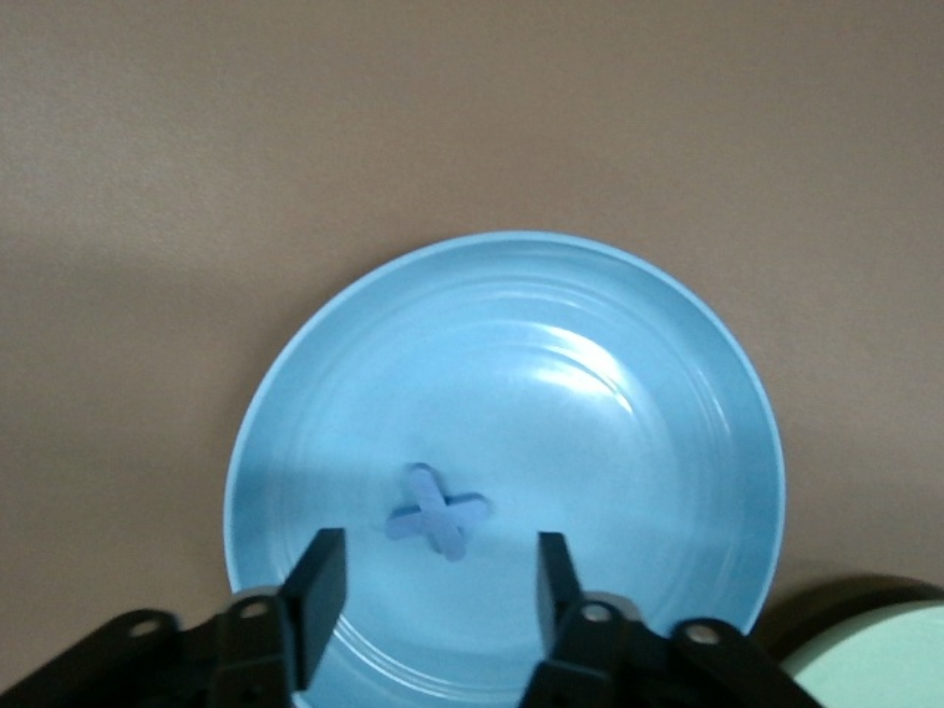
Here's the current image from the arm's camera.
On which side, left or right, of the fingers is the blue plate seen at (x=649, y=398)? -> right
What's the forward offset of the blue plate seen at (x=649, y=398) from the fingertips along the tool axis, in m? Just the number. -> 0.06
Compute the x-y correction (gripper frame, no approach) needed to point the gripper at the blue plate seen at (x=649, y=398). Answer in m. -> 0.08 to the right, 0.04 up
